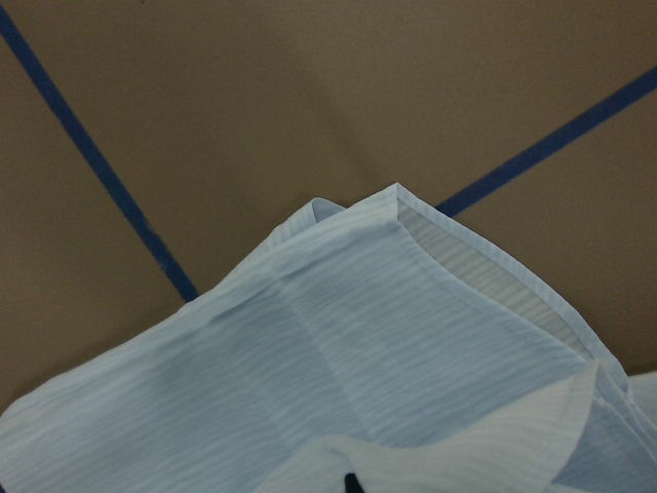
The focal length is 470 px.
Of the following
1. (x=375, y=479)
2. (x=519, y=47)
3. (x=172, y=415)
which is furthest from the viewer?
(x=172, y=415)

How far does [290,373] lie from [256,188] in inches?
4.13

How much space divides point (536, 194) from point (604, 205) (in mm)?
35

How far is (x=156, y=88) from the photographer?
258mm

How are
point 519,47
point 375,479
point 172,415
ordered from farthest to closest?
point 172,415
point 519,47
point 375,479

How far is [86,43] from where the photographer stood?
25.8 centimetres

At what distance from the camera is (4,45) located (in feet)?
0.860

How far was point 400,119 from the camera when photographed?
0.813 ft

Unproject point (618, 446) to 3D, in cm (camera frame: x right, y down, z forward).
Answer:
(15.5, 10.8, 25.4)

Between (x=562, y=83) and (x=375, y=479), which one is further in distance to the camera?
(x=562, y=83)

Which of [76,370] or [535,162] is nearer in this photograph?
[535,162]

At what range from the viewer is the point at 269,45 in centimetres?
25.0

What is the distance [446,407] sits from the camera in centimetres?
26.1

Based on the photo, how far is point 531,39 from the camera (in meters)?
0.238

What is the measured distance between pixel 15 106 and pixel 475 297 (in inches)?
10.84

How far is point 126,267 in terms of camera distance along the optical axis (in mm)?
270

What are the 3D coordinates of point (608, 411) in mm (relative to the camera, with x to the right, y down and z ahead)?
(146, 87, 249)

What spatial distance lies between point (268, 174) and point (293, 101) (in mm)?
41

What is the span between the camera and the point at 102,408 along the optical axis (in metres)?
0.279

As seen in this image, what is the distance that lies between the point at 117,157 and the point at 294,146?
9.9 centimetres

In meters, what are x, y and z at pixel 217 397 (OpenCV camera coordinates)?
(-0.065, 0.088, 0.273)

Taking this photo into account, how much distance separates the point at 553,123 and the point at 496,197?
46mm

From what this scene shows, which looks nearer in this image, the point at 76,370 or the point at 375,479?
the point at 375,479
